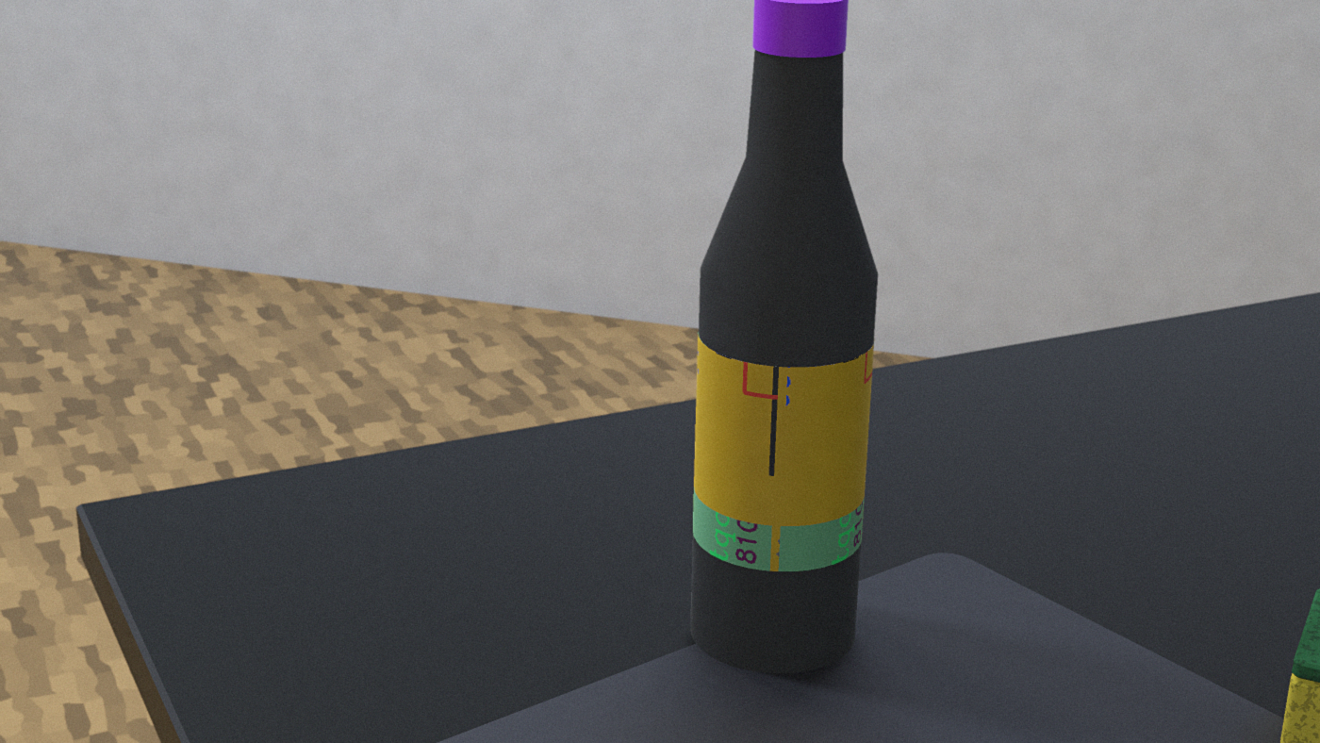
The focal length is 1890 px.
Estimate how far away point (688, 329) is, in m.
3.40
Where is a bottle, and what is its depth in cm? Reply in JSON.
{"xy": [784, 368], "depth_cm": 61.7}
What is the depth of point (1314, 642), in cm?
60.7
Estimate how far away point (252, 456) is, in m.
2.85
